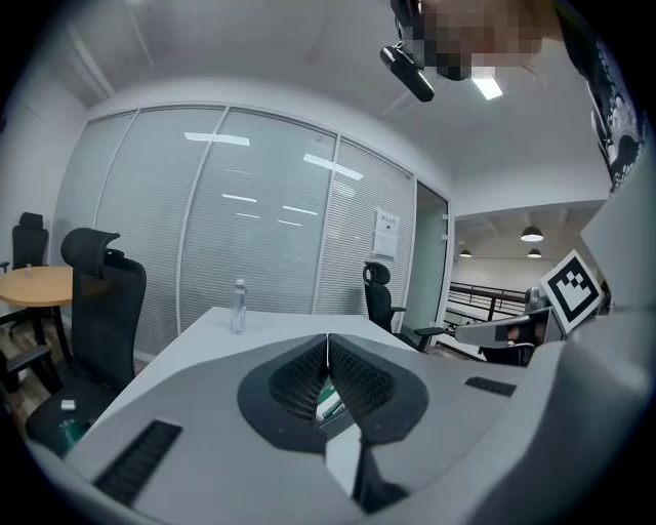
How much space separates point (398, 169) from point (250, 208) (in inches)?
66.23

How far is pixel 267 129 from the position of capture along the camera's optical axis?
1.080 metres

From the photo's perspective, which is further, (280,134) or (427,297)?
(427,297)

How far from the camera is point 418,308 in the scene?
2.133 meters

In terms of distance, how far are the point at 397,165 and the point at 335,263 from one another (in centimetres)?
140.7

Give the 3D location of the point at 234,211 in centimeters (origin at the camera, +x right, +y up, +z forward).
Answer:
(-69.3, 36.8, 103.8)

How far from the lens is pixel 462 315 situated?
7.166ft

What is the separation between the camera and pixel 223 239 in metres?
1.020

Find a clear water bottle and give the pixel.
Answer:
(237, 307)

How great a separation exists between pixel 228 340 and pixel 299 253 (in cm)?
82.9

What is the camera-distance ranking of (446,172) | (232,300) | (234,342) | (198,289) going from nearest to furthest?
(234,342) → (232,300) → (198,289) → (446,172)

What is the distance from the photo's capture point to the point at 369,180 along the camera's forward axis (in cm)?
145.1

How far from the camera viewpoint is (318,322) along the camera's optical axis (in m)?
0.858

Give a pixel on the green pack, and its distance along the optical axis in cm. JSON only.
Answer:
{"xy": [326, 395], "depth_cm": 25.3}

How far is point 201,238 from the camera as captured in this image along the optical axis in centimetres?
95.8

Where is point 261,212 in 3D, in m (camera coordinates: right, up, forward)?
(-0.494, 0.368, 1.112)

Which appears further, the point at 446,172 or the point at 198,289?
the point at 446,172

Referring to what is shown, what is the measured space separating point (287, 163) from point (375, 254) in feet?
3.827

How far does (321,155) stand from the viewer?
1.263 meters
